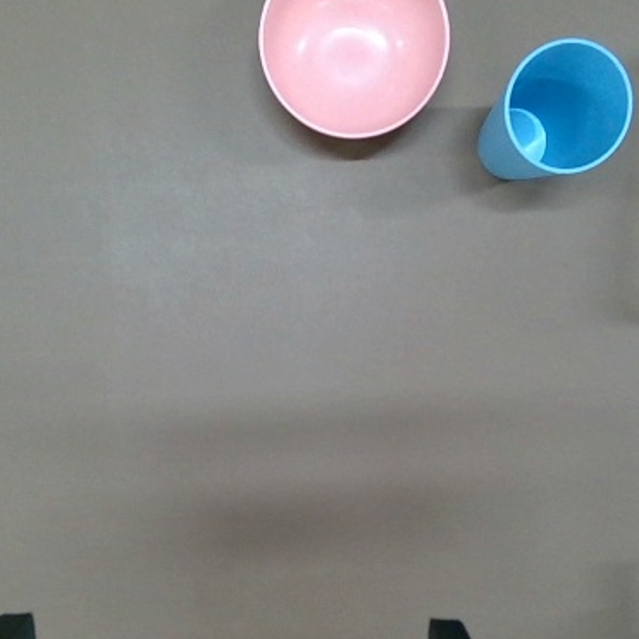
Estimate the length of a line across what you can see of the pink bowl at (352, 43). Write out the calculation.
True size ~ 13.4 cm
Edges: (260, 55), (446, 55)
Size in pixels = 446 - 260 = 186 px
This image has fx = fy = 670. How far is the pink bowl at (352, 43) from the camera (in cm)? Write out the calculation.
Distance from the camera = focal length * true size / size in pixels = 670 * 13.4 / 186 = 48.3 cm
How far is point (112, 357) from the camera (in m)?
0.548
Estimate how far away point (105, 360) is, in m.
0.549
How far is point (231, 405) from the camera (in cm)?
55.4
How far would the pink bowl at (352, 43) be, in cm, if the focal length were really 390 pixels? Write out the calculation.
Distance from the camera = focal length * true size / size in pixels = 390 * 13.4 / 186 = 28.1 cm
